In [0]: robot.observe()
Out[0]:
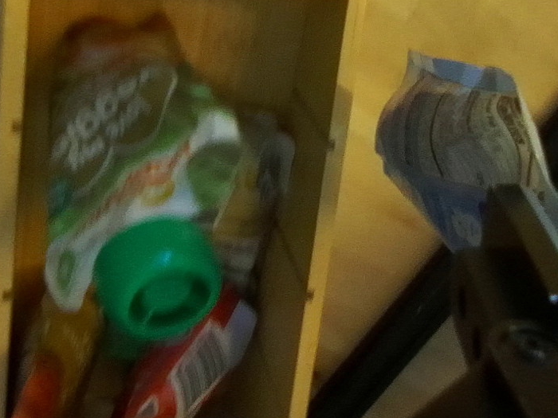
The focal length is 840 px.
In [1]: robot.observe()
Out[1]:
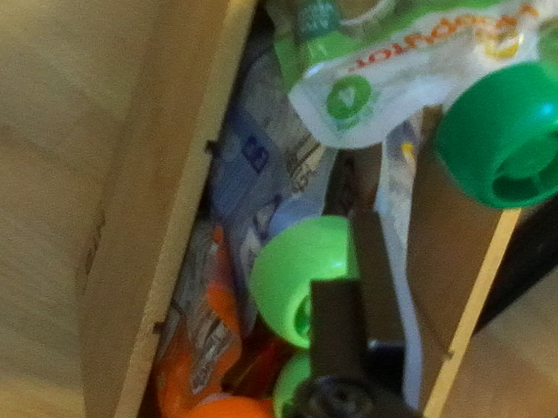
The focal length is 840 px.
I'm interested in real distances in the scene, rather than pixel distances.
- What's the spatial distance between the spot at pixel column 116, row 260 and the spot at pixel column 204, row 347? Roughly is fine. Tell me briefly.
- Looks like 0.08 m.
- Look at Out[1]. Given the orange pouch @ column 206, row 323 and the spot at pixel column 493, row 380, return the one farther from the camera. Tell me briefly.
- My answer is the spot at pixel column 493, row 380.
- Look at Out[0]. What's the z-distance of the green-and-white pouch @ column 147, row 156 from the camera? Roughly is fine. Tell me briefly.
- Maybe 0.25 m.
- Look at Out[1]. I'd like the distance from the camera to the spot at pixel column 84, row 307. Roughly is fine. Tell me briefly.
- 0.35 m from the camera.
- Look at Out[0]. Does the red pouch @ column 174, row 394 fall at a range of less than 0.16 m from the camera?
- Nope
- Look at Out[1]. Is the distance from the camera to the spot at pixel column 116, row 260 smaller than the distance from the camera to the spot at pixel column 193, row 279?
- Nope
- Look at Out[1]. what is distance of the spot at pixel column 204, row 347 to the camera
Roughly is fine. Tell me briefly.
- Approximately 0.25 m.
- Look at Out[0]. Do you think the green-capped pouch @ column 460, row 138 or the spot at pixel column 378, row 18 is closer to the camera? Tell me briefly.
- The green-capped pouch @ column 460, row 138 is nearer the lens.
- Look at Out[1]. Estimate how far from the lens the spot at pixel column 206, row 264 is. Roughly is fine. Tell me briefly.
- I'd say 0.26 m.
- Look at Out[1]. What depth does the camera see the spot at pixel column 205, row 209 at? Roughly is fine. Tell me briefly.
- Approximately 0.27 m.
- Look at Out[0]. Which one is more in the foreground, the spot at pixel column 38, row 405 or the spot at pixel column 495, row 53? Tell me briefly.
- That would be the spot at pixel column 38, row 405.
